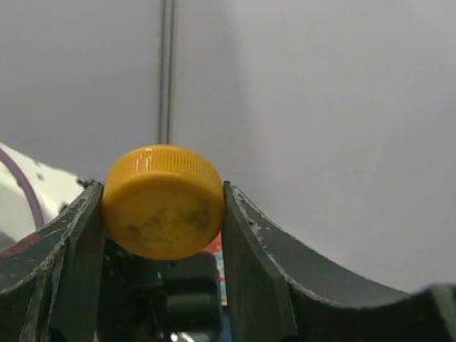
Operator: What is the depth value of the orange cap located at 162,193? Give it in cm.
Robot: 13.0 centimetres
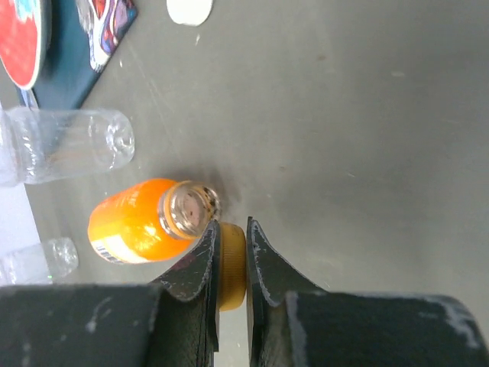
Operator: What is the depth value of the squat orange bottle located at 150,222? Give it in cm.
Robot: 20.1 centimetres
